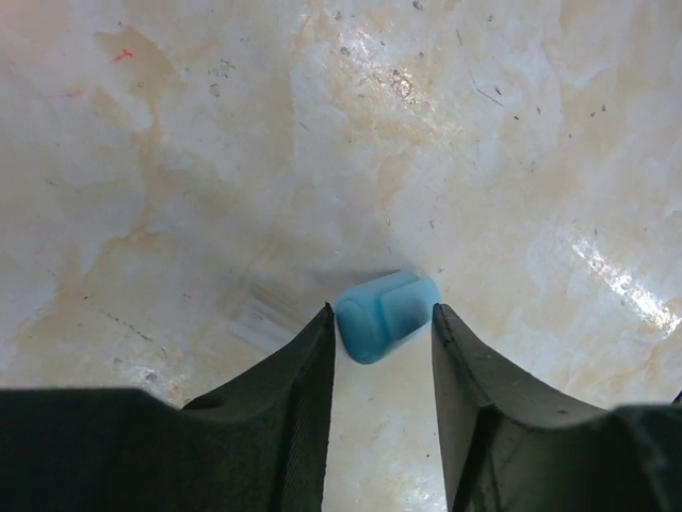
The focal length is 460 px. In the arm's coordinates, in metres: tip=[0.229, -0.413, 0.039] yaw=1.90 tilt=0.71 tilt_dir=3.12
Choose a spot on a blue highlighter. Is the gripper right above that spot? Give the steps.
Blue highlighter: pixel (384, 308)
Going straight down, the gripper lands at: (386, 315)
Gap right in the image ≈ 0.000 m
Gap up in the image ≈ 0.002 m
Image right, in the arm's axes = (cos(yaw), sin(yaw)) = (cos(1.90), sin(1.90)) = (-0.323, 0.946)
Image up, in the arm's axes = (-sin(yaw), cos(yaw)) = (-0.946, -0.323)
Move = gap right * image right + gap up * image up = 0.000 * (-0.323, 0.946) + 0.002 * (-0.946, -0.323) = (-0.002, -0.001) m
Target = tip + move = (0.229, -0.413) + (-0.002, -0.001) = (0.227, -0.414) m
Distance to move = sqrt((-0.002)^2 + (-0.001)^2) = 0.002 m
Lined up (within 0.02 m)? 0.002 < 0.02, so yes
